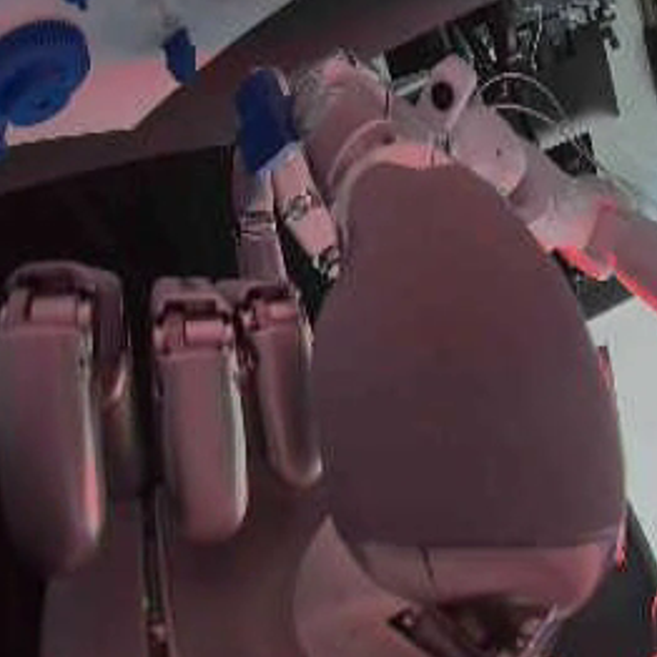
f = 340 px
From the camera's viewpoint, the closer of pixel <166, 126> and pixel <71, 166> is pixel <71, 166>.
From the camera's viewpoint, the closer of pixel <199, 6> and pixel <565, 53> is pixel <199, 6>.
From the camera's viewpoint, the closer of pixel <78, 161> and pixel <214, 99> is pixel <78, 161>.
Pixel <164, 23> appears at a camera distance of 0.15 m.
